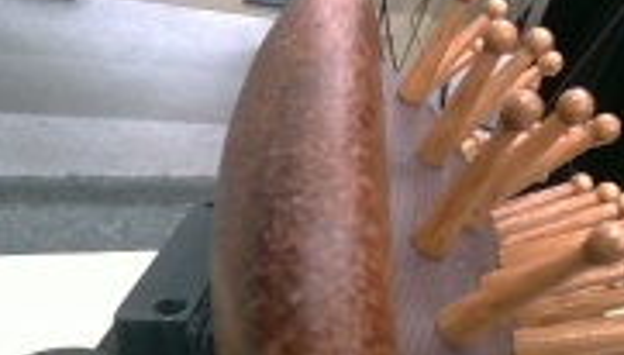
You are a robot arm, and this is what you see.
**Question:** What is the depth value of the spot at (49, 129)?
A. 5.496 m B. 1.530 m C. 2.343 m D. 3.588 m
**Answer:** B. 1.530 m

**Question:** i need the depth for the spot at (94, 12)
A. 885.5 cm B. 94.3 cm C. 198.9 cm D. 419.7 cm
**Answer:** C. 198.9 cm

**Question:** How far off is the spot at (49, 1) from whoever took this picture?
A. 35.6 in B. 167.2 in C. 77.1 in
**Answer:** C. 77.1 in

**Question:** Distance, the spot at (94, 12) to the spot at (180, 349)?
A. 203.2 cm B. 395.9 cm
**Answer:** A. 203.2 cm

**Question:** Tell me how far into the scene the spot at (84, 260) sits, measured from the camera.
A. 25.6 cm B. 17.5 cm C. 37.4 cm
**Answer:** C. 37.4 cm

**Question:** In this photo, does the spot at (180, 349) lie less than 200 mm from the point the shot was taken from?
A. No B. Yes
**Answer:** B. Yes

